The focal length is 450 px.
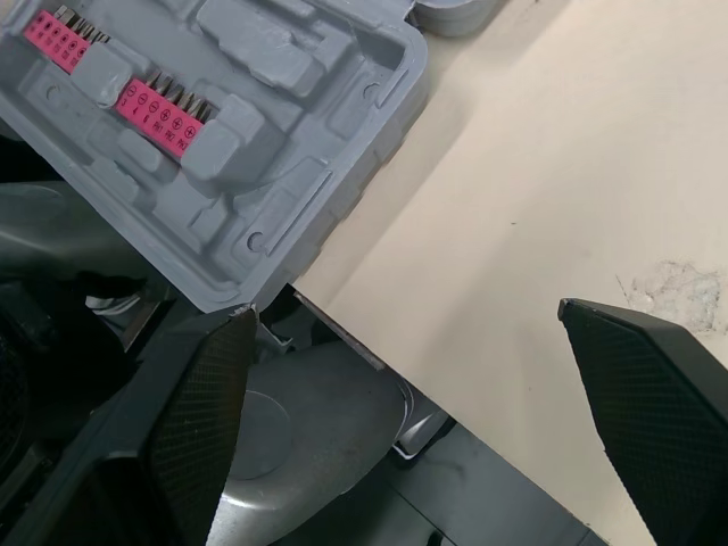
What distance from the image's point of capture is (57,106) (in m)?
0.209

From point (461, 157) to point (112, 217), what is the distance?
132mm

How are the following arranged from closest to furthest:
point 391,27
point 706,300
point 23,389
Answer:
point 706,300 → point 391,27 → point 23,389

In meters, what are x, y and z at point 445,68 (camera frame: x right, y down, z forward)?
(0.030, -0.077, 0.168)

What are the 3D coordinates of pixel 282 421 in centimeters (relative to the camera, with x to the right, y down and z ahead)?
(-4.7, 8.5, 25.3)

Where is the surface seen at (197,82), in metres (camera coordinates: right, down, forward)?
(-0.072, -0.081, 0.190)

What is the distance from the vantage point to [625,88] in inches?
5.90

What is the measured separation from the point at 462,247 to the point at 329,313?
0.052m

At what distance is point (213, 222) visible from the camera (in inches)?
6.65

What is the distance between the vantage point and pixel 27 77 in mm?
217

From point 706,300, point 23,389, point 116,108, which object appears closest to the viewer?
point 706,300

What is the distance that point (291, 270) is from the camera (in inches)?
6.07

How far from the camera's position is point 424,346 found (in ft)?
0.487

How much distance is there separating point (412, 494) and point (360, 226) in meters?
0.789

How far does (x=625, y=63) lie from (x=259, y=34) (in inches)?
5.27

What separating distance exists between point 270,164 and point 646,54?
0.450ft

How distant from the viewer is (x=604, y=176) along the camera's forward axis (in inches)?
5.71

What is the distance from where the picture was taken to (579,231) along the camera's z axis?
0.144 meters

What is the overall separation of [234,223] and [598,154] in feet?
0.427

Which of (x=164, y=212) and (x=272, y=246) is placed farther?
(x=164, y=212)

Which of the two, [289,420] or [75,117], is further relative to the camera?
[289,420]

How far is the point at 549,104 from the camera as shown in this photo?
15.6 centimetres

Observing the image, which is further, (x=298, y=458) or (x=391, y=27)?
(x=298, y=458)
